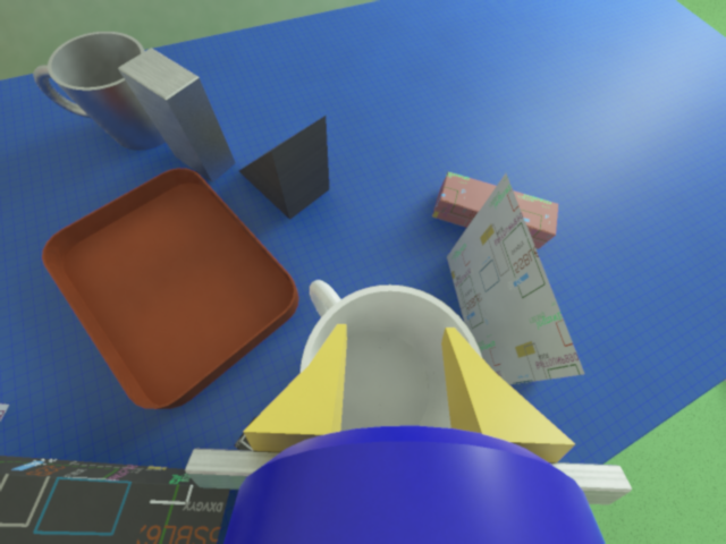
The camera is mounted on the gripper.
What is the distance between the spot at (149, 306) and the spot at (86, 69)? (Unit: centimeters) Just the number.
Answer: 23.9
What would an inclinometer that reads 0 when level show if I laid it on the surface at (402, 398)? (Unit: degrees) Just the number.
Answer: 0
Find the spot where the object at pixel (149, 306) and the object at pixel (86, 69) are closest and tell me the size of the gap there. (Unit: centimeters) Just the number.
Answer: 5.5
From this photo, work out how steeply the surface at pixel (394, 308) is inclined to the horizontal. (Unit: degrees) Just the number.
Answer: 89
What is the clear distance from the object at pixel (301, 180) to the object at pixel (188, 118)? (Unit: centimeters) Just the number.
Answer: 0.8
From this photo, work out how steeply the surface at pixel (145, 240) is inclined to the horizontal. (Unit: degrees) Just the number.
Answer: 0
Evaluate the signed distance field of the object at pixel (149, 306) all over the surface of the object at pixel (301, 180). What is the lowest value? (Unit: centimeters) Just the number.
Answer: 3.6
